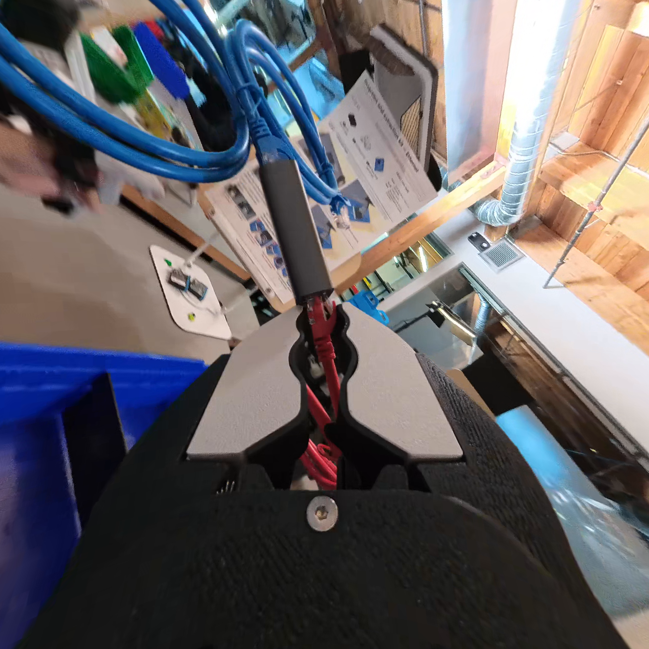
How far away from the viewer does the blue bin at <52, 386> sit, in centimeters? about 25 centimeters
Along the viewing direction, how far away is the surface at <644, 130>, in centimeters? about 161 centimeters
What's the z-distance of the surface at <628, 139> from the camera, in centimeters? about 220 centimeters
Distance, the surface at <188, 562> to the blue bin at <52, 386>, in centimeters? about 31 centimeters
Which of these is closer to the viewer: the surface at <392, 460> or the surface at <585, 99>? the surface at <392, 460>
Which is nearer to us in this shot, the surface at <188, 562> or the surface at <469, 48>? the surface at <188, 562>
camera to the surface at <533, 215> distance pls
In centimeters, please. about 366 centimeters
